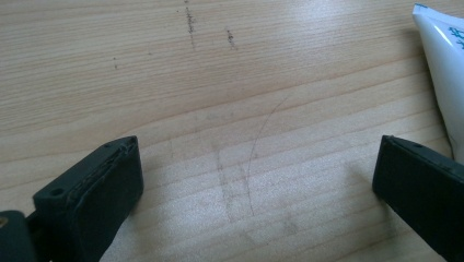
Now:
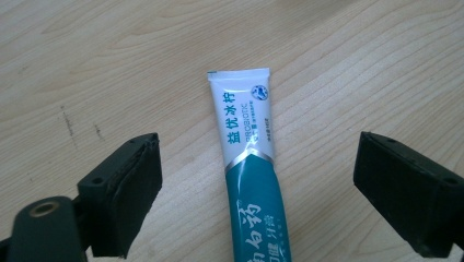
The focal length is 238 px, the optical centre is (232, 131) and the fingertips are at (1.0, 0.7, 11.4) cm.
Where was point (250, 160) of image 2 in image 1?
out of view
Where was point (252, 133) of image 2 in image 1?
out of view
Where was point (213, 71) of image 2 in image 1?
[423, 6]
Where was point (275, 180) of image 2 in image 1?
out of view
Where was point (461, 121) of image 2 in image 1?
out of view
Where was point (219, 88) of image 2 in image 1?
[435, 24]
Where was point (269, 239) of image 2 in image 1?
out of view
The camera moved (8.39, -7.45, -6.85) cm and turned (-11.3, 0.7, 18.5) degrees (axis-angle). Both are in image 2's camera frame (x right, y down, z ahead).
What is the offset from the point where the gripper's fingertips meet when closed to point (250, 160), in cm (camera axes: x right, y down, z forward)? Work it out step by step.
In image 1: out of view, so can't triangulate
Depth by eye: about 15.0 cm
Right of the camera = (x - centre x) * depth / focal length = (250 - 232) * 15.0 / 238 = 1.1 cm
Down from the camera = (y - centre y) * depth / focal length = (160 - 131) * 15.0 / 238 = 1.8 cm
Offset = (right, down, depth) - fingertips = (1.1, 1.8, 15.0) - (1.0, 0.7, 11.4) = (0.1, 1.1, 3.6) cm
Between the fingers? no
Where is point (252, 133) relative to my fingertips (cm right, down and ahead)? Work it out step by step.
In image 1: out of view, so can't triangulate
Depth by eye: about 15.6 cm
Right of the camera = (x - centre x) * depth / focal length = (252 - 232) * 15.6 / 238 = 1.3 cm
Down from the camera = (y - centre y) * depth / focal length = (133 - 131) * 15.6 / 238 = 0.1 cm
Offset = (right, down, depth) - fingertips = (1.3, 0.1, 15.6) - (1.0, 0.7, 11.4) = (0.3, -0.6, 4.2) cm
Between the fingers? no
